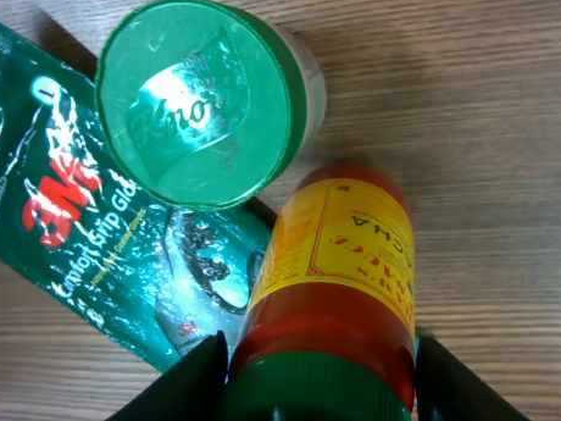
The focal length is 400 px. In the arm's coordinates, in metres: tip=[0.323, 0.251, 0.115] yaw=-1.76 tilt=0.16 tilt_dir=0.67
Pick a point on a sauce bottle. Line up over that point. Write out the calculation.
Sauce bottle: at (337, 253)
Spot straight below the gripper: (351, 200)
Offset right in the picture ~ 0.002 m
Offset up in the picture ~ 0.021 m (measured parallel to the ground, though from here the point appears below the landing spot)
Picture right, in the arm's axes = (cos(yaw), sin(yaw)) = (cos(-1.76), sin(-1.76)) = (-0.188, -0.982)
Picture up, in the arm's axes = (-sin(yaw), cos(yaw)) = (0.982, -0.188)
Move = offset right * picture right + offset up * picture up = 0.002 * (-0.188, -0.982) + 0.021 * (0.982, -0.188) = (0.020, -0.006) m
New position = tip + move = (0.323, 0.251) + (0.020, -0.006) = (0.343, 0.245) m
Length of the move = sqrt(0.020**2 + (-0.006)**2) = 0.021 m
Lined up before moving (within 0.02 m)? 0.021 >= 0.02, so no
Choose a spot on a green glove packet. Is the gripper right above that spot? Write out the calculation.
Green glove packet: at (45, 223)
Spot straight below the gripper: (351, 200)
Offset right in the picture ~ -0.177 m
Offset up in the picture ~ -0.017 m
Picture right, in the arm's axes = (cos(yaw), sin(yaw)) = (cos(-1.76), sin(-1.76)) = (-0.188, -0.982)
Picture up, in the arm's axes = (-sin(yaw), cos(yaw)) = (0.982, -0.188)
Move = offset right * picture right + offset up * picture up = -0.177 * (-0.188, -0.982) + (-0.017) * (0.982, -0.188) = (0.017, 0.177) m
New position = tip + move = (0.323, 0.251) + (0.017, 0.177) = (0.340, 0.428) m
Length of the move = sqrt(0.017**2 + 0.177**2) = 0.178 m
Lined up (within 0.02 m)? 0.178 >= 0.02, so no
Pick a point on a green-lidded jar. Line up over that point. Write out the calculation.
Green-lidded jar: at (196, 103)
Spot straight below the gripper: (351, 200)
Offset right in the picture ~ -0.045 m
Offset up in the picture ~ 0.056 m
Picture right, in the arm's axes = (cos(yaw), sin(yaw)) = (cos(-1.76), sin(-1.76)) = (-0.188, -0.982)
Picture up, in the arm's axes = (-sin(yaw), cos(yaw)) = (0.982, -0.188)
Move = offset right * picture right + offset up * picture up = -0.045 * (-0.188, -0.982) + 0.056 * (0.982, -0.188) = (0.063, 0.034) m
New position = tip + move = (0.323, 0.251) + (0.063, 0.034) = (0.386, 0.285) m
Length of the move = sqrt(0.063**2 + 0.034**2) = 0.072 m
Lined up before moving (within 0.02 m)? 0.072 >= 0.02, so no
